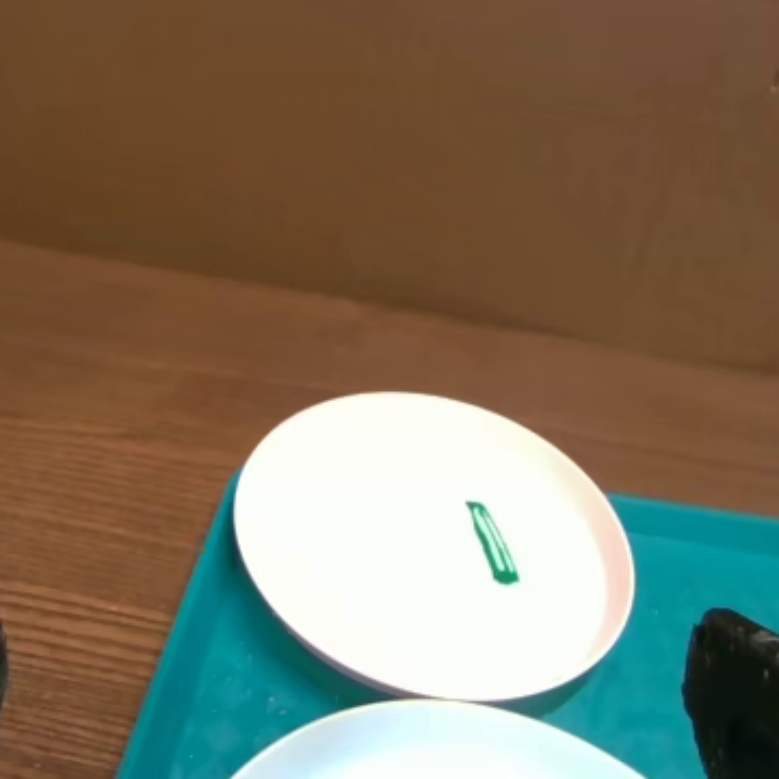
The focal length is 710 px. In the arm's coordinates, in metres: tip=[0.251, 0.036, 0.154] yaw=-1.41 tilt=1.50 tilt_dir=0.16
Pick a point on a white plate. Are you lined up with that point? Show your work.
White plate: at (384, 479)
Going straight down, the gripper lands: below the image
Gap right in the image ≈ 0.041 m
Gap up in the image ≈ 0.241 m
Image right, in the arm's axes = (cos(yaw), sin(yaw)) = (cos(-1.41), sin(-1.41)) = (0.160, -0.987)
Image up, in the arm's axes = (-sin(yaw), cos(yaw)) = (0.987, 0.160)
Move = gap right · image right + gap up · image up = 0.041 · (0.160, -0.987) + 0.241 · (0.987, 0.160) = (0.244, -0.002) m
New position = tip + move = (0.251, 0.036) + (0.244, -0.002) = (0.495, 0.034) m
Length of the move = √(0.244² + (-0.002)²) = 0.244 m
Lined up (within 0.02 m)? 0.244 ≥ 0.02, so no
